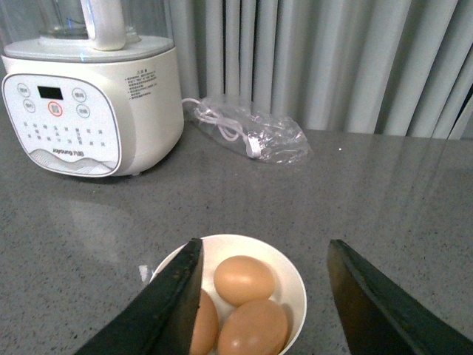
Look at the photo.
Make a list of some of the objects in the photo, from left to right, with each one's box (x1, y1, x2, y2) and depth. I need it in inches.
1. white blender: [1, 0, 183, 178]; 13.0 in
2. white bowl: [152, 234, 307, 355]; 9.2 in
3. white cable in plastic bag: [183, 95, 311, 164]; 20.7 in
4. brown egg: [189, 290, 219, 355]; 8.1 in
5. brown egg: [214, 256, 275, 306]; 9.3 in
6. brown egg: [218, 300, 288, 355]; 7.9 in

